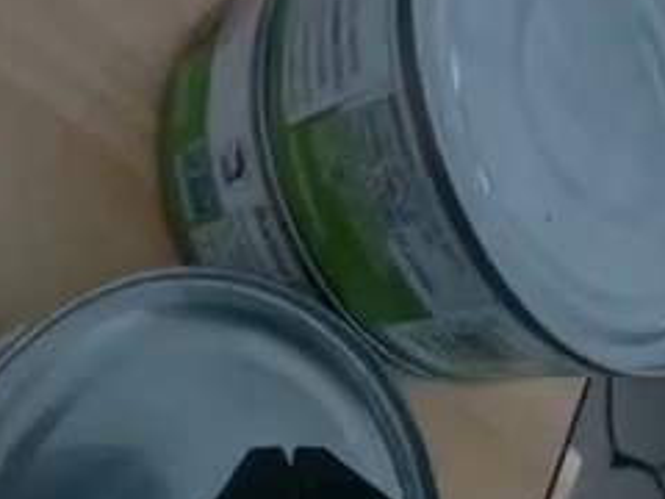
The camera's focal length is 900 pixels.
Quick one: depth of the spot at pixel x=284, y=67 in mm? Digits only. 130
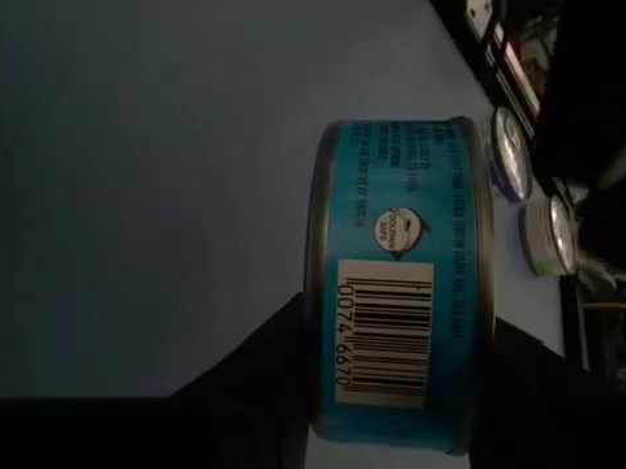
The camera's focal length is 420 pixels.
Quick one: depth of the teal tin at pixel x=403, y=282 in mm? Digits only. 76
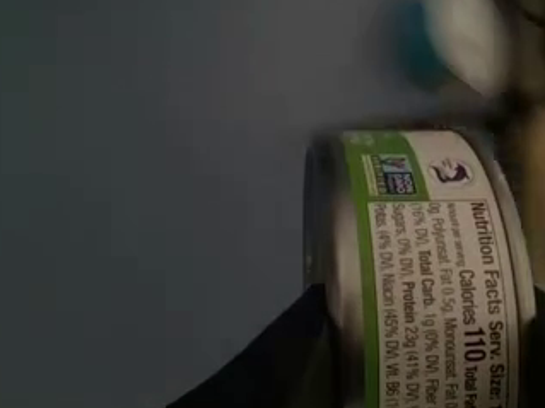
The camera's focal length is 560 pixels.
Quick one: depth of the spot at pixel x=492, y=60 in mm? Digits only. 400
